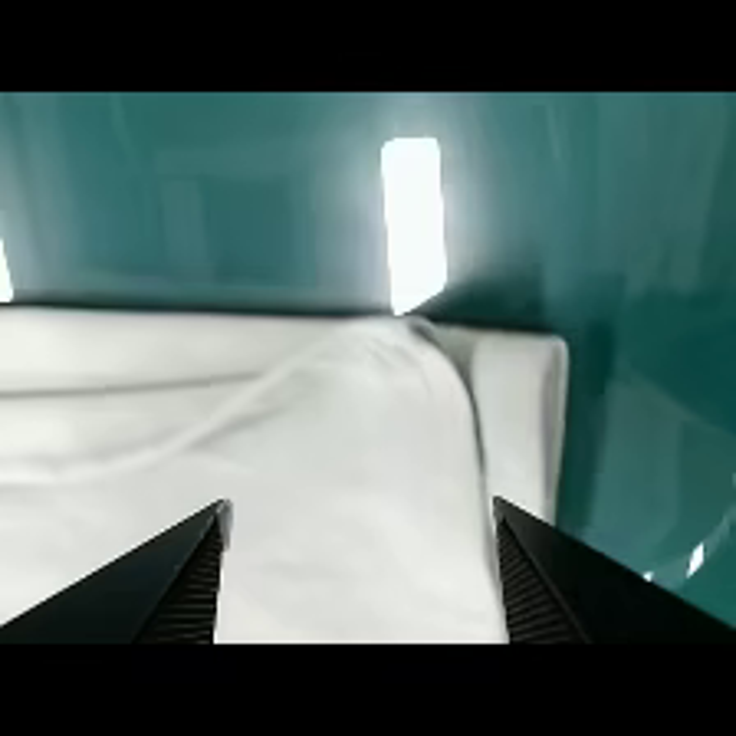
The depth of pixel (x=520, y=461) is 0.247 metres.
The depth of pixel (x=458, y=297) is 0.245 metres.
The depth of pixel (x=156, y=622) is 0.125 metres.
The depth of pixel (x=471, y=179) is 0.232 metres.
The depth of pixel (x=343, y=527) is 0.286 metres.
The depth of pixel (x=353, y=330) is 0.259 metres.
